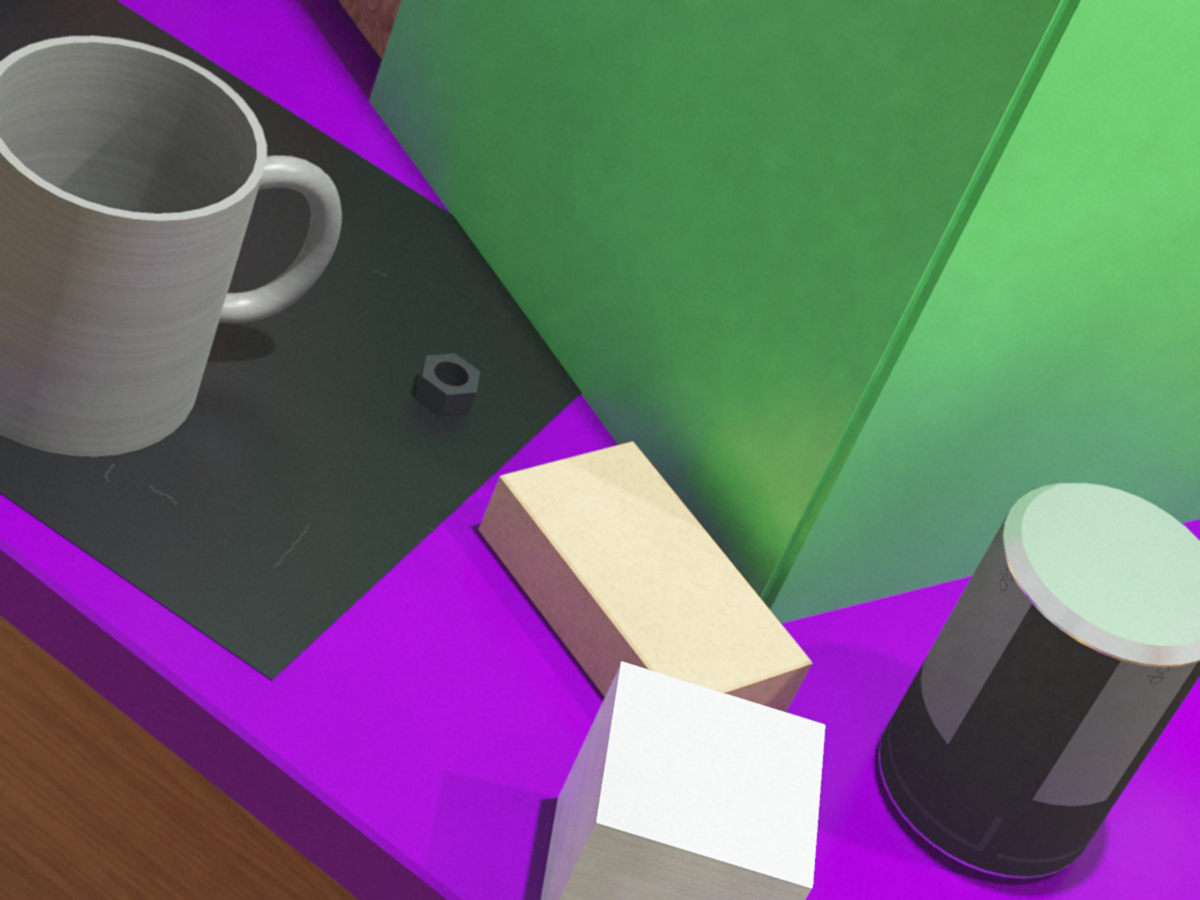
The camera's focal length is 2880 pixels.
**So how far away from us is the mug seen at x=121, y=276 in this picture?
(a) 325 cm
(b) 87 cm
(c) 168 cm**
b

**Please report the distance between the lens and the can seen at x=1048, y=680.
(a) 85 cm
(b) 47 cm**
a

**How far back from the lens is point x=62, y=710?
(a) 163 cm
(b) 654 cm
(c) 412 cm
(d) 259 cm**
a

